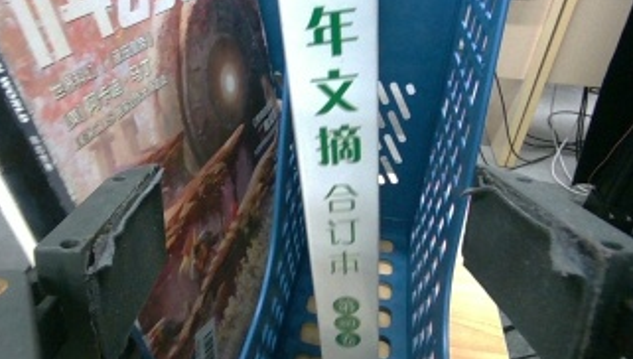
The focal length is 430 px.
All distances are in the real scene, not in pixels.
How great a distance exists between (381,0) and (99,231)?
0.244 metres

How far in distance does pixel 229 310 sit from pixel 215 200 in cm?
6.3

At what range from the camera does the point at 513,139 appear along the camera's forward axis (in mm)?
1550

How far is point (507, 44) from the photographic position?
1.348 metres

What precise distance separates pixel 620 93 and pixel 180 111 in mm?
1314

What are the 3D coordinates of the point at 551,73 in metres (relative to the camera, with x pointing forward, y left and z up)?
(1.399, -0.732, 0.333)

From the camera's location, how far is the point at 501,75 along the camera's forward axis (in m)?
1.411

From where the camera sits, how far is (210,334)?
21.4cm

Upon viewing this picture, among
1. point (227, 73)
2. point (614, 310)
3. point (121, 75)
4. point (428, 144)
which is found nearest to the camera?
point (614, 310)

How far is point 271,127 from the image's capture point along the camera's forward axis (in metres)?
0.291

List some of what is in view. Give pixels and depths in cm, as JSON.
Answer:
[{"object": "reddish science-fiction magazine", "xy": [186, 103], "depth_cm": 19.3}, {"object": "white-spined book", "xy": [334, 121], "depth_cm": 8.5}]

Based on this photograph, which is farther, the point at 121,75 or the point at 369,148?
the point at 121,75

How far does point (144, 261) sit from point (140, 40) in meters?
0.109

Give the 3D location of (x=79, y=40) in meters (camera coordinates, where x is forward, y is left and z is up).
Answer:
(0.131, 0.077, 0.045)

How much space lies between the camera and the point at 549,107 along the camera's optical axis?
1.864 meters

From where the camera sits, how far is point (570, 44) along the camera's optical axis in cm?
133.6

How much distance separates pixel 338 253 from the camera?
0.343ft

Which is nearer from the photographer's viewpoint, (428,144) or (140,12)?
(140,12)
